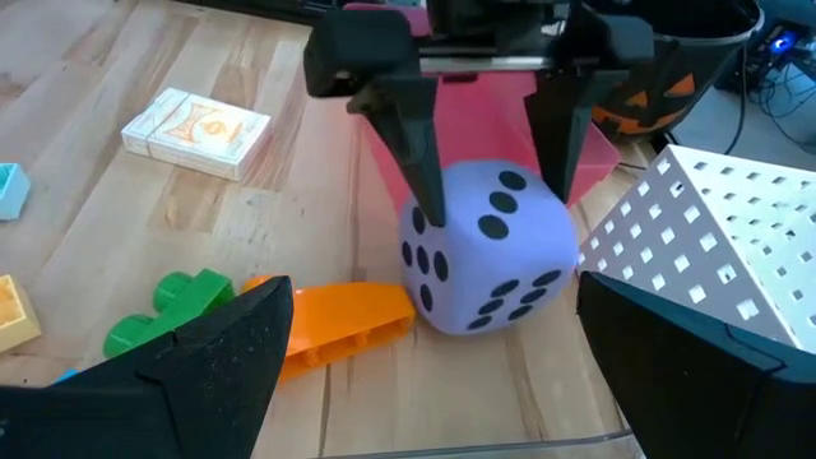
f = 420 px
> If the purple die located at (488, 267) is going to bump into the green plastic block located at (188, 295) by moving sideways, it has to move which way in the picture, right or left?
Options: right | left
left
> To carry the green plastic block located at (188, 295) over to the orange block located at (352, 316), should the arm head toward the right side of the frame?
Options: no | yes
yes
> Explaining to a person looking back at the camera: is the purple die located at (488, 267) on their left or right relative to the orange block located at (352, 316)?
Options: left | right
left
